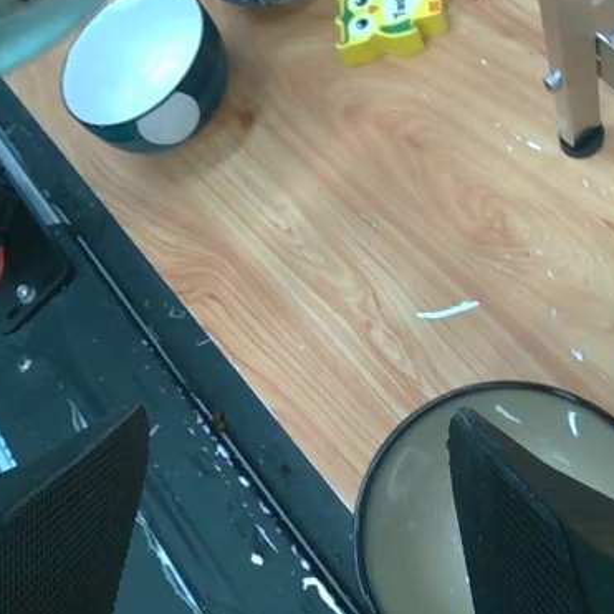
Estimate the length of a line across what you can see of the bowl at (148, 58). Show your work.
Actual span ≈ 10.4 cm
Opposite edges: (89, 130), (206, 13)
Span in the image = sqrt((206 - 89)^2 + (130 - 13)^2) = 165 px
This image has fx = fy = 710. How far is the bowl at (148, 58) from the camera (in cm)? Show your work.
Distance from the camera = focal length * actual span / span in the image = 710 * 10.4 / 165 = 44.8 cm
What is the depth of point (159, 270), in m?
0.472
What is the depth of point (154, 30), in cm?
48.9
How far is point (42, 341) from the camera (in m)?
0.487
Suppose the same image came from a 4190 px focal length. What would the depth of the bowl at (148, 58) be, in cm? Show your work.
Distance from the camera = focal length * actual span / span in the image = 4190 * 10.4 / 165 = 264.1 cm
